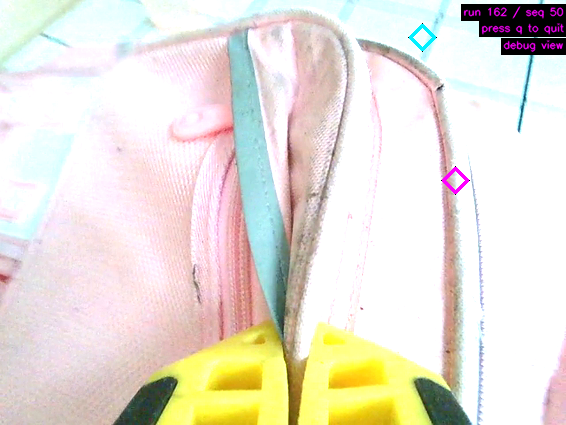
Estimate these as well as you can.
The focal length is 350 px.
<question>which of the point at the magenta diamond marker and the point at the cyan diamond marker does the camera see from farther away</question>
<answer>The point at the cyan diamond marker</answer>
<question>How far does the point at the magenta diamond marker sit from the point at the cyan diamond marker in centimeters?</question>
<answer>32.3 centimeters</answer>
